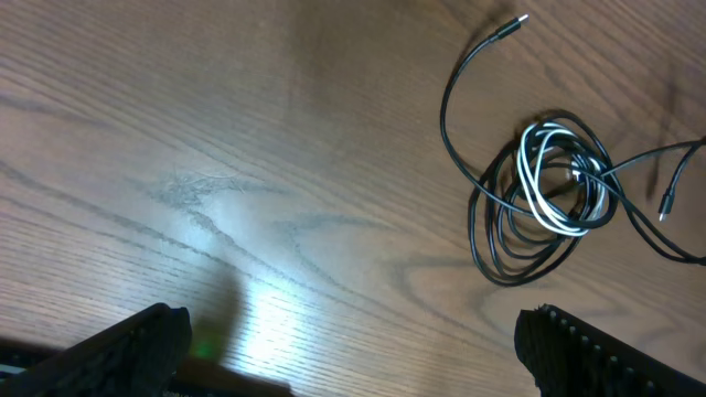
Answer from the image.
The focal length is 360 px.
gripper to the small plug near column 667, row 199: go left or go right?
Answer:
right
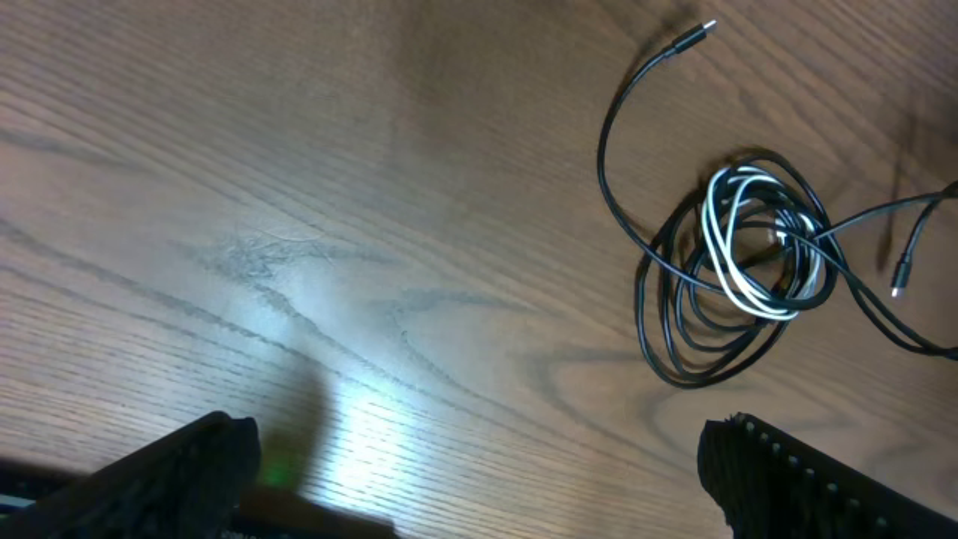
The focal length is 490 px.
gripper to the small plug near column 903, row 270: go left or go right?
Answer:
right
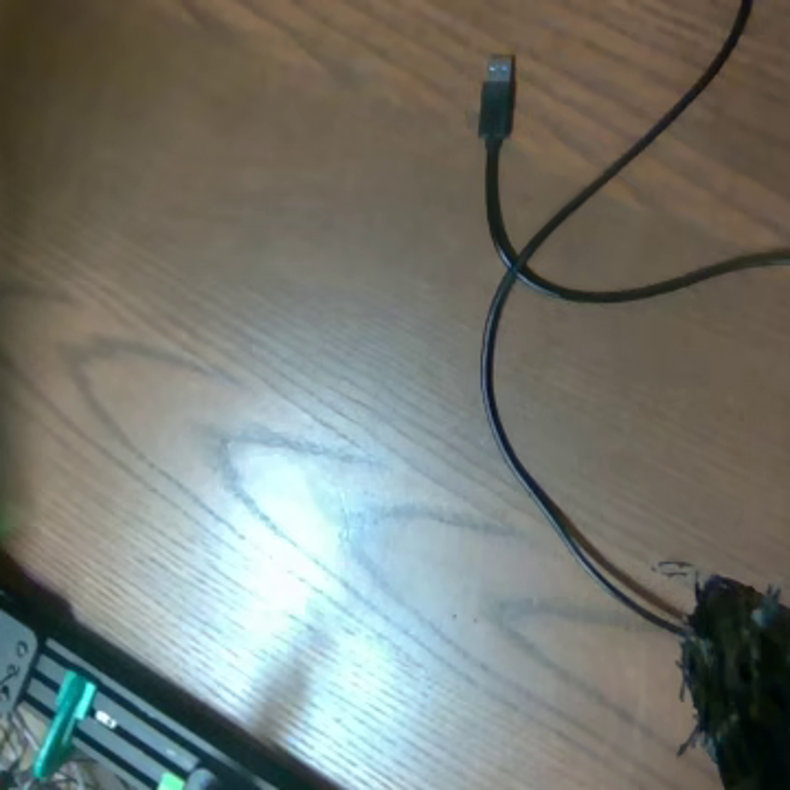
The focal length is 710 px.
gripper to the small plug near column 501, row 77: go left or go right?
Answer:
right
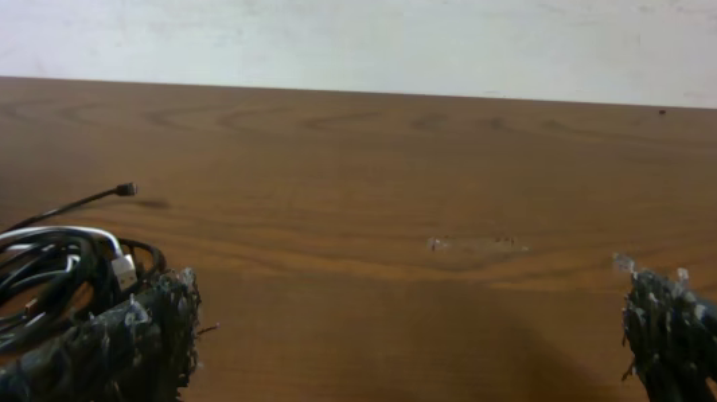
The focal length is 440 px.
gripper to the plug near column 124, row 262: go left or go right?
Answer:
left
